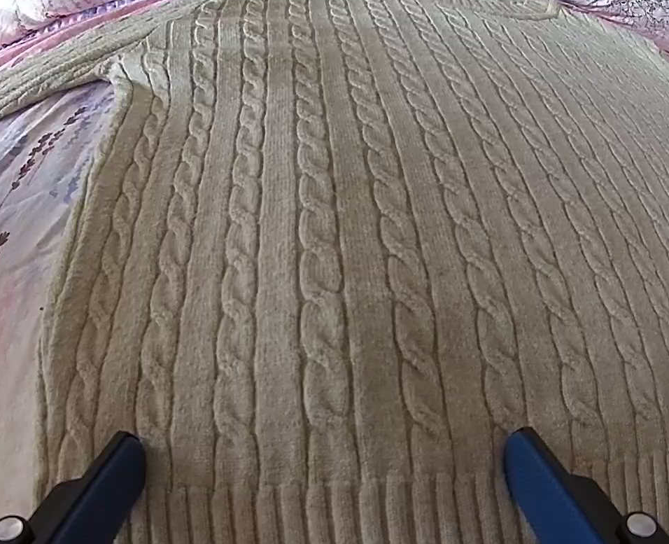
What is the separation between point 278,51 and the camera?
0.700 feet

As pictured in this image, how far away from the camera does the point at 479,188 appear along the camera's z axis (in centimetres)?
16.0

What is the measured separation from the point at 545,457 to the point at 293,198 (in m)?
0.114

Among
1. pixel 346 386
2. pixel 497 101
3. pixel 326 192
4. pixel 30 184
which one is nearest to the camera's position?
pixel 346 386

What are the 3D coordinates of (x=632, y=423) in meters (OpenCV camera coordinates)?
(0.097, 0.046, 0.107)

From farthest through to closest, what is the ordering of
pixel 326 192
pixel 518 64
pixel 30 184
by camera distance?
pixel 518 64 > pixel 30 184 > pixel 326 192

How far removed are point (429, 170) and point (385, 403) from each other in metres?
0.095

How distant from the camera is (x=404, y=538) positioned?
0.091m

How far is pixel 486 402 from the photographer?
113 millimetres

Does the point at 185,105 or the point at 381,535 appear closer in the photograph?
the point at 381,535

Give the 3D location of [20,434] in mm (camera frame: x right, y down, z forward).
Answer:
(-102, 50, 105)

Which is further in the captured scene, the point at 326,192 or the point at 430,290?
the point at 326,192

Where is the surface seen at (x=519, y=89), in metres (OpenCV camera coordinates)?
(0.103, -0.105, 0.212)

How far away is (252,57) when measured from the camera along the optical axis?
20.7 cm

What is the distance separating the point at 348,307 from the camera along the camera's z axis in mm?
128

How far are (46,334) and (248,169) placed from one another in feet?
0.317

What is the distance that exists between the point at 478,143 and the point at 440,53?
91 mm

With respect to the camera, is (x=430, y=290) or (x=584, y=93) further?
(x=584, y=93)

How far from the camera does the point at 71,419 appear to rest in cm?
10.5

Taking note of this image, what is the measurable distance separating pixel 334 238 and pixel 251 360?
49mm

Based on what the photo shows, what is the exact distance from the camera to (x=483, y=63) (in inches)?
8.98

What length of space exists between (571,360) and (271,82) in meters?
0.176

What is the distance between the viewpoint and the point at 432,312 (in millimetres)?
128
